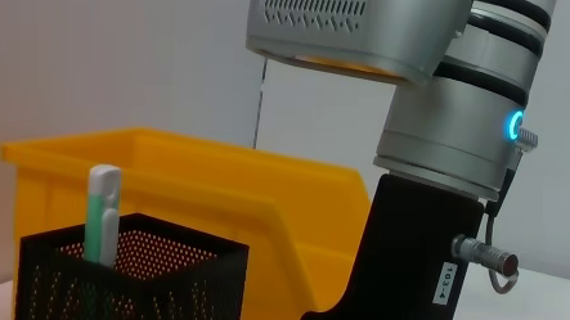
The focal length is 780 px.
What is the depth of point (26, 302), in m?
0.339
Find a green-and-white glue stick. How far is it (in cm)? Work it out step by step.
Pixel: (102, 211)
Endpoints: (86, 214), (118, 216)
Size in the image = √((118 - 86)² + (216 - 214)²) = 32 px
Actual size ≈ 1.4 cm
Depth = focal length · actual size / size in the image = 780 · 1.4 / 32 = 34.1 cm
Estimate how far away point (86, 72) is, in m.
0.619
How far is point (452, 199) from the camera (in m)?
0.315
